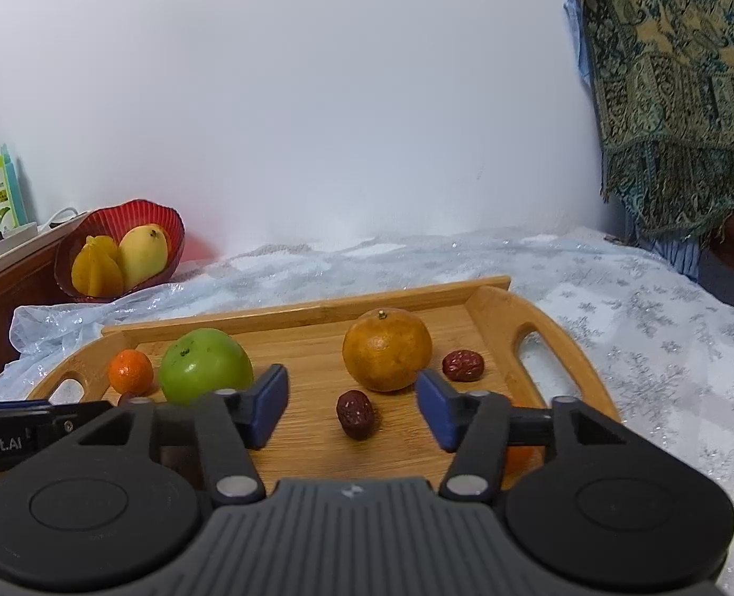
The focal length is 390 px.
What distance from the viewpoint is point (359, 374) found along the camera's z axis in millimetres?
231

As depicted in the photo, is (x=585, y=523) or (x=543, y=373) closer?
(x=585, y=523)

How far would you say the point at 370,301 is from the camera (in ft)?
1.063

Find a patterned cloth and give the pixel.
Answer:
(676, 73)

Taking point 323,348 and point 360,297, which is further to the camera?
point 360,297

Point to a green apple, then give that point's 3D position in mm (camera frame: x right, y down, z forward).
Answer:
(205, 365), at (-90, 39, 206)

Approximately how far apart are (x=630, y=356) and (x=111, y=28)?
87.3cm

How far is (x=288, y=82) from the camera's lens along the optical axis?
0.547 metres

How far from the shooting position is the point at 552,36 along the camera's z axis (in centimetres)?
50.2

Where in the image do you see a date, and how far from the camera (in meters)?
[355,414], 0.208 meters

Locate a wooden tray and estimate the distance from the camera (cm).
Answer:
(495, 301), 28.9 cm

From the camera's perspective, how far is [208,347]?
21.3 centimetres

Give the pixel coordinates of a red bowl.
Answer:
(167, 220)

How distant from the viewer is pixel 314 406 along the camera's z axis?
0.239 meters

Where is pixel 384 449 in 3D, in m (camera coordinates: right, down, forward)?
(0.010, 0.082, 0.202)

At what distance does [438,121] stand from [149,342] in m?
0.518

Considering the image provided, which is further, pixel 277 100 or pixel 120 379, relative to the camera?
pixel 277 100

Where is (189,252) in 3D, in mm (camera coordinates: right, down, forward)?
(-325, -81, 668)

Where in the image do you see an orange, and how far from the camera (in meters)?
(520, 459), 0.161 meters

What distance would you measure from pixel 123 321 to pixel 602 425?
0.452 m

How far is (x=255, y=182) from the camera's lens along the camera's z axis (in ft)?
2.023

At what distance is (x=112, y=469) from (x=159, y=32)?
0.720 m

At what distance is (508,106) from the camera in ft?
1.842
